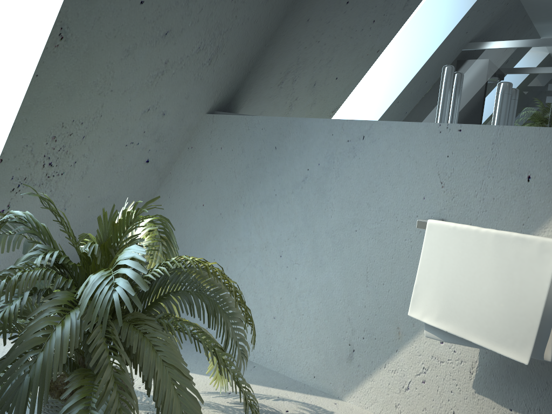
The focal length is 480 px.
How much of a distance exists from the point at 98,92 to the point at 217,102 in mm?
683

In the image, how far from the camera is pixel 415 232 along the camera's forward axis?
6.23 feet

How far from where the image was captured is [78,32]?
1.78m

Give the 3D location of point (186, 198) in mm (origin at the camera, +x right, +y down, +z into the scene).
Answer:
(-501, -50, 2668)

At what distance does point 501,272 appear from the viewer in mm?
1527

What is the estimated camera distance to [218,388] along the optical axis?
211 cm

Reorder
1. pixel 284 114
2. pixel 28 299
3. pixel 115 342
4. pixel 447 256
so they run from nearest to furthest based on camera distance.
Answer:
pixel 115 342 → pixel 28 299 → pixel 447 256 → pixel 284 114

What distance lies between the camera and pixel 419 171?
74.2 inches

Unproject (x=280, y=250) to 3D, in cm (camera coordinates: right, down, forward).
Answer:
(2, 21, 230)

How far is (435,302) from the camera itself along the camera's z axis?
1653mm

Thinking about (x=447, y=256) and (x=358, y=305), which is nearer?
(x=447, y=256)

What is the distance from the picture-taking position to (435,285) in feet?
5.43

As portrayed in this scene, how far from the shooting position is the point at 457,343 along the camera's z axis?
165 cm

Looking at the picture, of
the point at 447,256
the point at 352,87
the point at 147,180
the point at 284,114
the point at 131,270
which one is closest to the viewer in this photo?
the point at 131,270

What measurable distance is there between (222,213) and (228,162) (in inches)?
10.5

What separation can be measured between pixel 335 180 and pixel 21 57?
135 cm

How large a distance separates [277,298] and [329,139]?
2.63 ft

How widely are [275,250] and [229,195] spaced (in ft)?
1.29

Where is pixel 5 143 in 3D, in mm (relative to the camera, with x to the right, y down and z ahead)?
(-1100, -257, 1941)

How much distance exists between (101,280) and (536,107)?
5.21ft

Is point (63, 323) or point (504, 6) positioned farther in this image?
point (504, 6)

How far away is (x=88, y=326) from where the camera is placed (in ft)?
3.79

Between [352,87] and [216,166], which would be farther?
[216,166]
